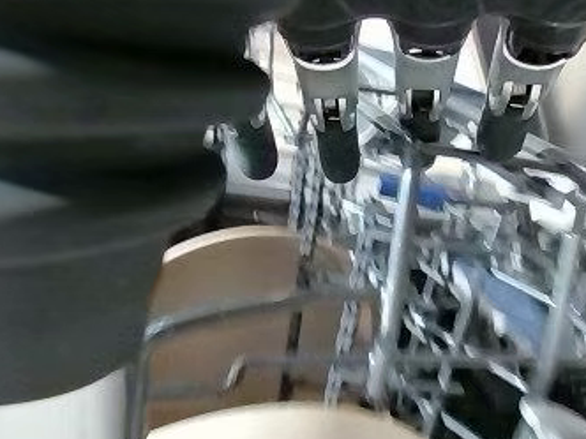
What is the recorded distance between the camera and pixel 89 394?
0.082 metres

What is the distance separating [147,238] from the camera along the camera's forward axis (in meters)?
0.066

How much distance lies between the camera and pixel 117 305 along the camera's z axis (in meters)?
0.072

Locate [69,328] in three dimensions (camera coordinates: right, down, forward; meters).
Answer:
(-0.027, 0.014, 0.071)

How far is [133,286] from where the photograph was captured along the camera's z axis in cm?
7.1

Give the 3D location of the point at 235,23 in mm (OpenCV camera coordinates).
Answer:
(-5, -18, 58)

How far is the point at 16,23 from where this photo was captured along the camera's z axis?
51 mm

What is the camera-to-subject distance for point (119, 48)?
5.6cm

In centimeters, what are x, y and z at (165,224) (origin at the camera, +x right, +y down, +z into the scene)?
(-1.4, 0.1, 6.5)

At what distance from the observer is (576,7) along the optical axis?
0.252 ft

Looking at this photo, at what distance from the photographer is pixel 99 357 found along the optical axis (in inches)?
2.98

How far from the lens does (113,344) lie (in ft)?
0.249
